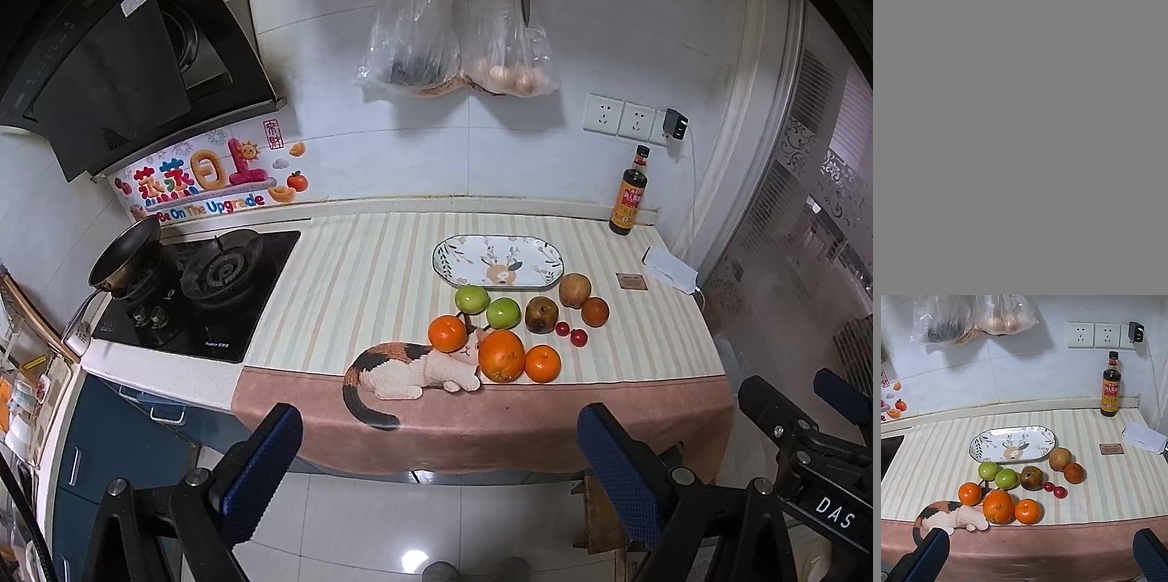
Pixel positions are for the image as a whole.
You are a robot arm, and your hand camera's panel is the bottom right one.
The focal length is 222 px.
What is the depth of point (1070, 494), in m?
0.584
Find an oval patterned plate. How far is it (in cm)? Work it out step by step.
Location: (1012, 444)
Endpoints: (969, 448), (1057, 442)
Span in the image = √((1057 - 969)² + (448 - 442)²) = 88 px
Real span ≈ 28.6 cm
Depth = focal length × real span / span in the image = 222 × 28.6 / 88 = 72.2 cm
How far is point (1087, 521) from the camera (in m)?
0.527
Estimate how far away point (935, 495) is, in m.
0.616
